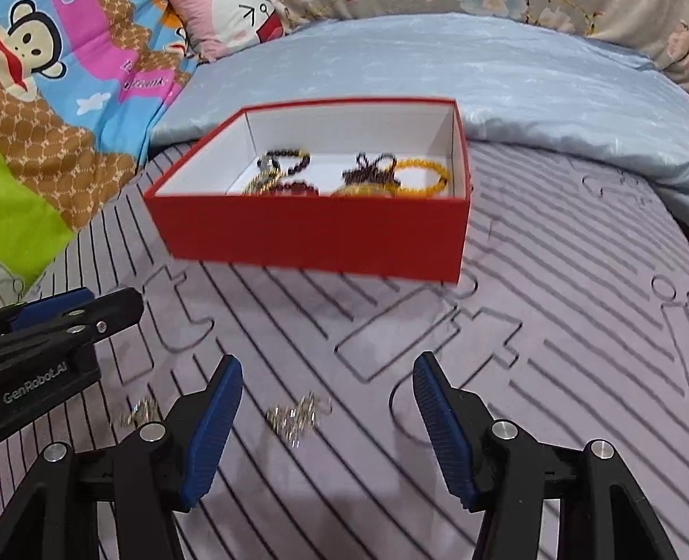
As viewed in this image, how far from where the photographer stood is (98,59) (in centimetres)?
46.2

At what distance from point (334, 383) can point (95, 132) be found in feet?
1.71

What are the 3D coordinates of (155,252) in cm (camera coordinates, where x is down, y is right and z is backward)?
(-2.5, -17.1, -28.9)

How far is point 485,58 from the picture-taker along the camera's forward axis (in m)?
0.54

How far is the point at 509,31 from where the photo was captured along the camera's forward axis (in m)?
0.72

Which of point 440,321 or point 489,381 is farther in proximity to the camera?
point 440,321

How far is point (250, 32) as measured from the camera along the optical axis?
800 mm

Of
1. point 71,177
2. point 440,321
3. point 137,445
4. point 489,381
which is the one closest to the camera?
point 137,445

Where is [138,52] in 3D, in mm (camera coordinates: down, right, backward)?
(-472, -420, -531)

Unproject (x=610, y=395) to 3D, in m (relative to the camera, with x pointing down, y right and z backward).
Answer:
(0.066, 0.154, -0.153)

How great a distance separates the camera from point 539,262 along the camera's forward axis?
230 mm

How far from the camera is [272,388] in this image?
0.19 meters

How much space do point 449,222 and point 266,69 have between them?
0.58 m

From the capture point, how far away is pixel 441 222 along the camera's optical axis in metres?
0.19

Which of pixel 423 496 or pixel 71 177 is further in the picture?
pixel 71 177

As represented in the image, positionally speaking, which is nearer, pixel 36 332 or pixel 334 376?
pixel 36 332

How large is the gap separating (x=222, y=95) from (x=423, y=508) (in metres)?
0.59

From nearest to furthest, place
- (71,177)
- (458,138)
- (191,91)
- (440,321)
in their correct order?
(440,321) < (458,138) < (71,177) < (191,91)

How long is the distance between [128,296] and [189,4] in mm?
951

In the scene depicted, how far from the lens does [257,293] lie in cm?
24.0

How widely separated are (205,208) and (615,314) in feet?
0.95

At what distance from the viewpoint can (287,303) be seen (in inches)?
9.08

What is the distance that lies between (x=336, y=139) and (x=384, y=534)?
0.35 metres
